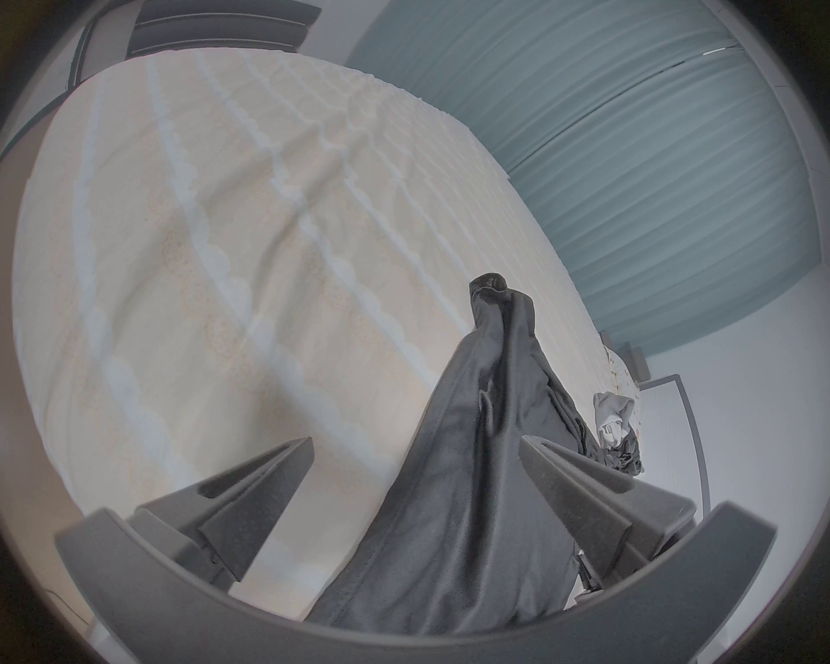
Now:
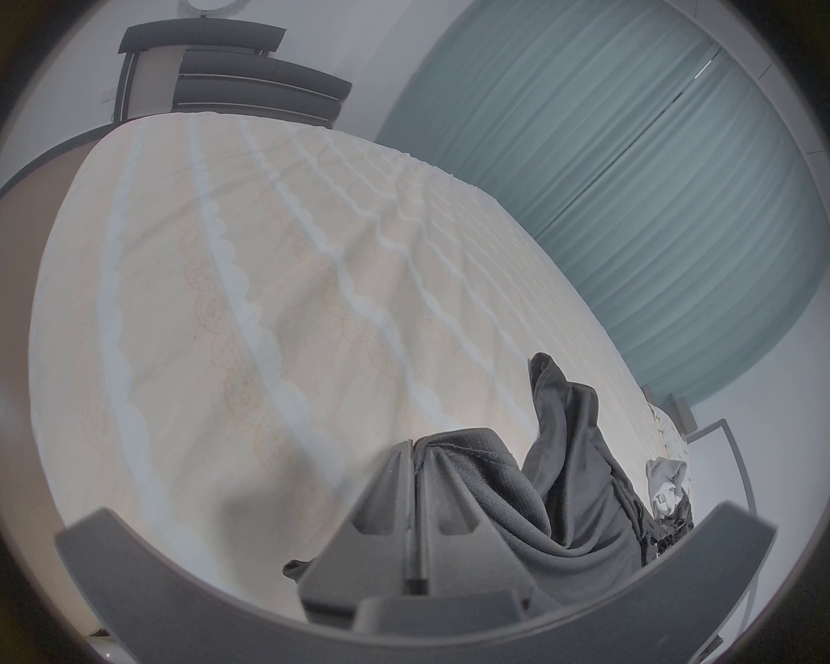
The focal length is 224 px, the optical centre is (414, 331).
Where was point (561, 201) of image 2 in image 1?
[538, 140]
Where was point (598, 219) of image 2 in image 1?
[573, 164]
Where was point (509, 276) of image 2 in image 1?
[460, 194]
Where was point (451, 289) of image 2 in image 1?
[388, 190]
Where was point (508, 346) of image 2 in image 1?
[442, 247]
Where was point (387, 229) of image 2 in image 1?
[330, 136]
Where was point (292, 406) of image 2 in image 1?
[221, 260]
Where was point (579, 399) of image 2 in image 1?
[513, 302]
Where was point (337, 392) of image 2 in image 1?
[261, 252]
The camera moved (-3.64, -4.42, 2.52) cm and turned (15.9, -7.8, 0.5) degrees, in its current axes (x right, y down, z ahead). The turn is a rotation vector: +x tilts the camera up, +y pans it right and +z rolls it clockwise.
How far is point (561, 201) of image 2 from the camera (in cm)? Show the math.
In image 1: (538, 140)
Lens distortion: too large to triangulate
Estimated depth ≈ 110.8 cm
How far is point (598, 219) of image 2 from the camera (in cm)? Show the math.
In image 1: (573, 164)
Lens distortion: too large to triangulate
Estimated depth ≈ 101.9 cm
